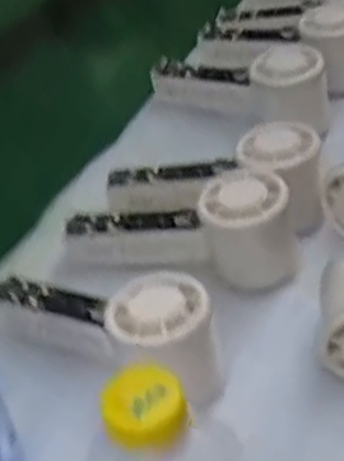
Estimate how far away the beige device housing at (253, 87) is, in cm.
66.1
